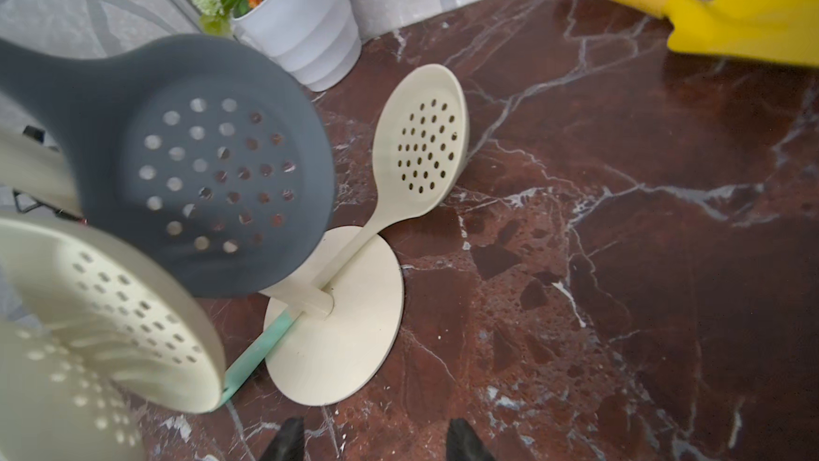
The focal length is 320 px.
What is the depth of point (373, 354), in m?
0.219
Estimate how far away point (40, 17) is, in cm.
40.0
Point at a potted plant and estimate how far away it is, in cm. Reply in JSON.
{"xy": [287, 9], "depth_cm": 32.7}
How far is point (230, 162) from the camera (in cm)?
14.7
